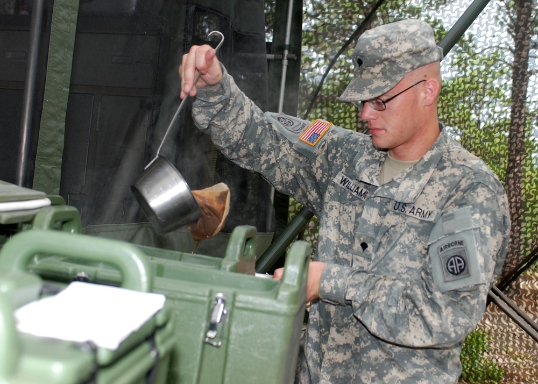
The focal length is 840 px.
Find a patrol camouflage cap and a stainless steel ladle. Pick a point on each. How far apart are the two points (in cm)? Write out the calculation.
Patrol camouflage cap: at (390, 57), depth ≈ 171.4 cm
Stainless steel ladle: at (168, 185), depth ≈ 150.5 cm
Gap across the image ≈ 50.5 cm
Depth gap = 171.4 − 150.5 = 20.9 cm
Distance = √(gap across the image² + depth gap²) = √(50.5² + 20.9²) = 54.7 cm
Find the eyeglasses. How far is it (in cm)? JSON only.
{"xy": [380, 102], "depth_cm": 172.5}
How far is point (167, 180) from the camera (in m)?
1.51
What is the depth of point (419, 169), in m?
1.72
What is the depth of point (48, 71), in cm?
169.4
